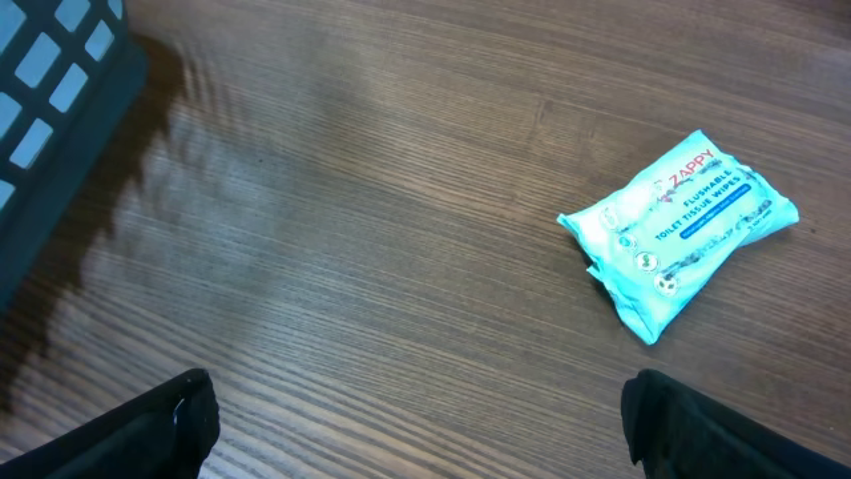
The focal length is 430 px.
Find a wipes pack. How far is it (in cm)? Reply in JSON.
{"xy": [698, 205], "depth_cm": 24.2}
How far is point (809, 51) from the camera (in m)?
0.32
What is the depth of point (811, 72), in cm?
31.2
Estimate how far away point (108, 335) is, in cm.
25.0
